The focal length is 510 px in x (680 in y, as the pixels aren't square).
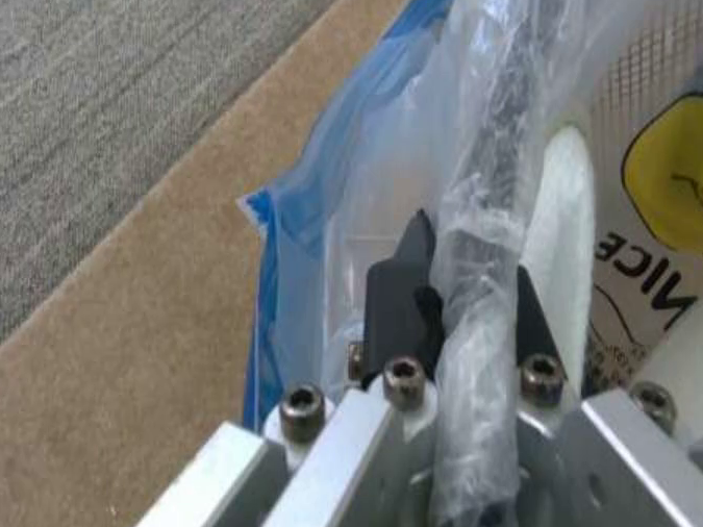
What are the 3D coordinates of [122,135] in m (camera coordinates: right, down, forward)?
(-0.233, -0.098, 0.541)

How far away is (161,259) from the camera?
489 mm

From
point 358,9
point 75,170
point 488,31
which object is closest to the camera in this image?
point 488,31

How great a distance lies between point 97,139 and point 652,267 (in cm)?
51.8

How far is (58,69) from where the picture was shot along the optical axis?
56.6 cm

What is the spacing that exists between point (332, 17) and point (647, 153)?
1.745 ft

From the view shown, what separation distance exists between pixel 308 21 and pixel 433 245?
0.559m

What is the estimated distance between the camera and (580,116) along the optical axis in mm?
153

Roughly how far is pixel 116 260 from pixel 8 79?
0.212 meters

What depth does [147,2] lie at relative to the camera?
24.37 inches

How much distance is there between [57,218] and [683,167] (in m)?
0.511

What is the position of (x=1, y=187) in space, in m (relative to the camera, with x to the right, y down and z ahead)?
(-0.328, -0.054, 0.505)

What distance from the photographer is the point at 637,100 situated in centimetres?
15.6

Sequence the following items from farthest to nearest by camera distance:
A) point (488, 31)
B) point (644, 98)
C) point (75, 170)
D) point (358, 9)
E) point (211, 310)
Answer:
1. point (358, 9)
2. point (75, 170)
3. point (211, 310)
4. point (644, 98)
5. point (488, 31)

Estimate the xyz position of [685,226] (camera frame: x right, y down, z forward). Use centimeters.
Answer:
(12.4, -1.0, 17.8)

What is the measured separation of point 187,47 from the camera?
0.598m

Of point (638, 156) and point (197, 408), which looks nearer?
point (638, 156)

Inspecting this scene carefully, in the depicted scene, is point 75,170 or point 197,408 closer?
point 197,408

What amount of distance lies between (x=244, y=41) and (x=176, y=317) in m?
0.274

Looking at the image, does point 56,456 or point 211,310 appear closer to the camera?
point 56,456

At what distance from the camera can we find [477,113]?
4.59 inches

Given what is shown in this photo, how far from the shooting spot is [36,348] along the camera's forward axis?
0.445m

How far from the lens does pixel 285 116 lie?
571 millimetres
